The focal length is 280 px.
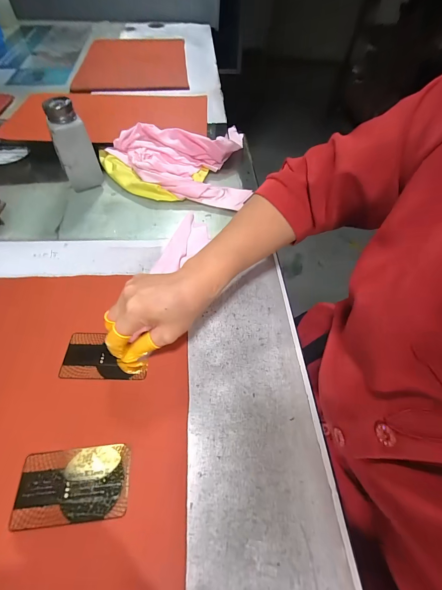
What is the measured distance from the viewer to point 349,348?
0.230 m

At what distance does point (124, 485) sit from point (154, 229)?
0.312 meters

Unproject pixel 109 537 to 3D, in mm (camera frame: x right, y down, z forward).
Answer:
(-83, 177, 216)

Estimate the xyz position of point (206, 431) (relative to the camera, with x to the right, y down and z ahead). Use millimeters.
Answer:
(-15, 123, 266)

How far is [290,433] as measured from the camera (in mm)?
271

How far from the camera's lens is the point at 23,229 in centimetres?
40.0

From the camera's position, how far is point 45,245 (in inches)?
14.78

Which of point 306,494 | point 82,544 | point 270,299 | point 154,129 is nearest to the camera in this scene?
point 82,544

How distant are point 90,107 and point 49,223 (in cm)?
42.6

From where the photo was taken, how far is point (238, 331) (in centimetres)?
32.3

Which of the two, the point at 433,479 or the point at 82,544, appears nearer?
the point at 433,479

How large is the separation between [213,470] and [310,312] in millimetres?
247

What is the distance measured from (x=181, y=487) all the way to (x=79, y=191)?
45.0 centimetres

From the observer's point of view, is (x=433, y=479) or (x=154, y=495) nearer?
(x=433, y=479)

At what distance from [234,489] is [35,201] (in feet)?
1.616

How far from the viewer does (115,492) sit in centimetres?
23.0

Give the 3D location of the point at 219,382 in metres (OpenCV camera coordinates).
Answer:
(-0.003, 0.087, 0.291)

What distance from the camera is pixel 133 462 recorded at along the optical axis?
0.242 m

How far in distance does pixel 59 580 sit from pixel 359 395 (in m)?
0.244

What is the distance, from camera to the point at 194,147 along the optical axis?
0.493m

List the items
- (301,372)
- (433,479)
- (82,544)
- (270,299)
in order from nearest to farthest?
(433,479) < (82,544) < (301,372) < (270,299)

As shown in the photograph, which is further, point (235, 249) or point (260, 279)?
point (260, 279)

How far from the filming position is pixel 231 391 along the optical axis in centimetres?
28.6
